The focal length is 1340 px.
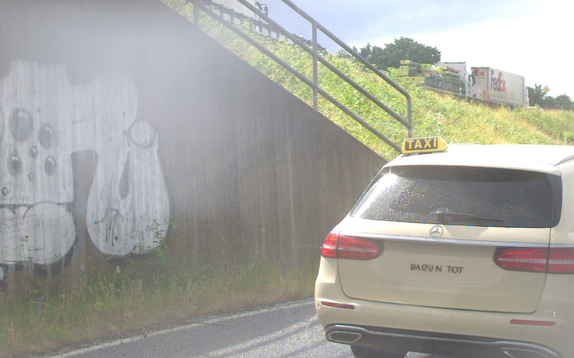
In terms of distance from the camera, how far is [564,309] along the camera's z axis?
7213mm

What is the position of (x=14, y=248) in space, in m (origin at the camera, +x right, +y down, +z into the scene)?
(-2.51, 0.63, 12.35)

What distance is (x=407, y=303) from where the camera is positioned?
24.9 feet

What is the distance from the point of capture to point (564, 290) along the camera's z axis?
7231 millimetres

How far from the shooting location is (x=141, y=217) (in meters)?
13.9

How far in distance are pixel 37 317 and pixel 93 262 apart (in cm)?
199

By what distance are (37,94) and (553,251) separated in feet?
21.9

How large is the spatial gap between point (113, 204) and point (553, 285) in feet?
23.0

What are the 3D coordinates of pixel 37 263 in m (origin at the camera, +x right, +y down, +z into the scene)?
(-2.33, 0.78, 12.52)

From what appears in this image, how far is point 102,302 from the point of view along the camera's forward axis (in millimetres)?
12286

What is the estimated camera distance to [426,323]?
7446 millimetres

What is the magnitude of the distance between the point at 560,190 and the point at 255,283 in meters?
6.39

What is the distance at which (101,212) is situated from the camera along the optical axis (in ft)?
43.7

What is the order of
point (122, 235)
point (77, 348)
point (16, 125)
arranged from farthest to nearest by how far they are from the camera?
1. point (122, 235)
2. point (16, 125)
3. point (77, 348)

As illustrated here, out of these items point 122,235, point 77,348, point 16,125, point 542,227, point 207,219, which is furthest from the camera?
point 207,219

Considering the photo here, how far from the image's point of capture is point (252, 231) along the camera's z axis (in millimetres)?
15212

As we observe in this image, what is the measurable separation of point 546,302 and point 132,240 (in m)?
7.10

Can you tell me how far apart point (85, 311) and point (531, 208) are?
5.05 m

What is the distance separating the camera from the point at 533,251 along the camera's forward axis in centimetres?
732

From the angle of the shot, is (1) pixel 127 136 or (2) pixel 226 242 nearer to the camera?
(1) pixel 127 136

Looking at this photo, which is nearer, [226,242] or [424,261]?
[424,261]

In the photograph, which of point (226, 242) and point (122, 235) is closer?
point (122, 235)

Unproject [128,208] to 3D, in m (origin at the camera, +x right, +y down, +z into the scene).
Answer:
(-1.62, 0.30, 13.70)
